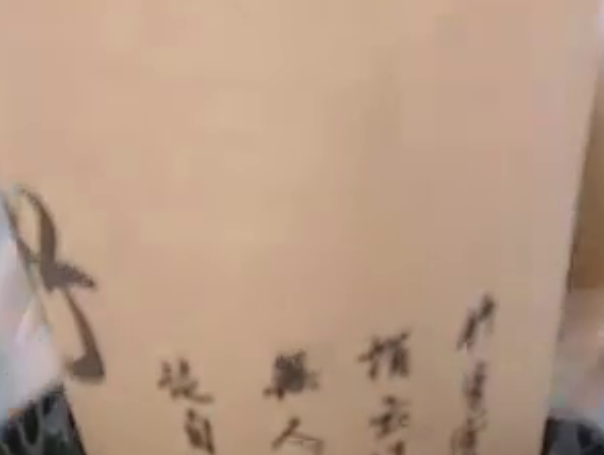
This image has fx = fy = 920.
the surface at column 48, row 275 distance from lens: 8.6cm.
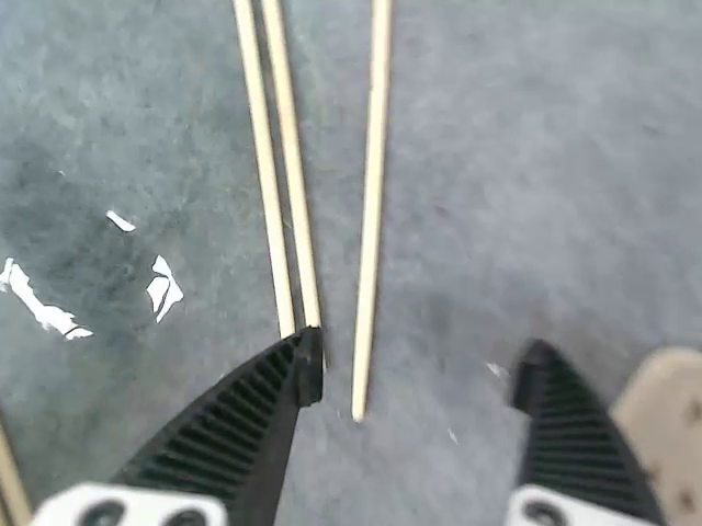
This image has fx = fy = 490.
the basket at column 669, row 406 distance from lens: 20.7cm.
